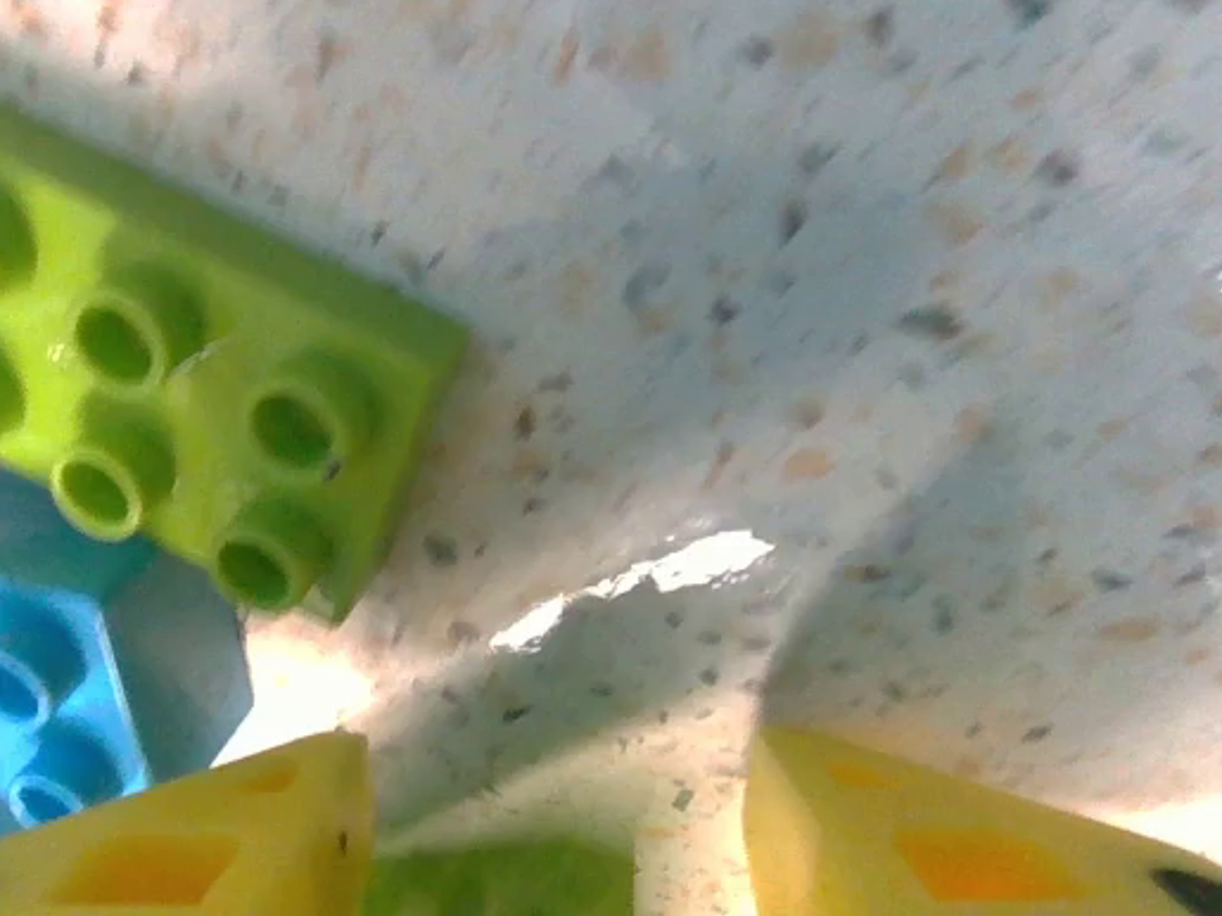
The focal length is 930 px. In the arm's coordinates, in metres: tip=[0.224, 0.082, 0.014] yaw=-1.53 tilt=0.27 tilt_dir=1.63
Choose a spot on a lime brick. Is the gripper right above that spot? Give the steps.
Lime brick: pixel (494, 910)
Spot straight below the gripper: (577, 721)
Offset right in the image ≈ -0.009 m
Offset up in the image ≈ -0.026 m
Image right, in the arm's axes = (cos(yaw), sin(yaw)) = (cos(-1.53), sin(-1.53)) = (0.041, -0.999)
Image up, in the arm's axes = (-sin(yaw), cos(yaw)) = (0.999, 0.041)
Move = offset right · image right + offset up · image up = -0.009 · (0.041, -0.999) + (-0.026) · (0.999, 0.041) = (-0.026, 0.008) m
Goal = tip + move = (0.224, 0.082) + (-0.026, 0.008) = (0.198, 0.090) m
Distance to move = √((-0.026)² + 0.008²) = 0.027 m
Lined up (within 0.02 m)? 0.027 ≥ 0.02, so no
